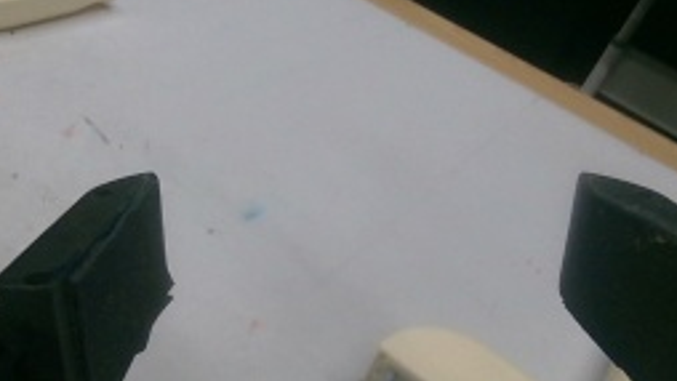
[INFO] viewer distance to the point at 385,49: 42.7 cm.
[INFO] closer one (the point at 11,83, the point at 361,318): The point at 361,318.
[INFO] foreground pick, the point at 547,182 vs the point at 563,6: The point at 547,182.
[INFO] Distance (the point at 385,291, the point at 361,318): 2.0 cm.
[INFO] the point at 478,9 depth from viewpoint: 187.1 cm.
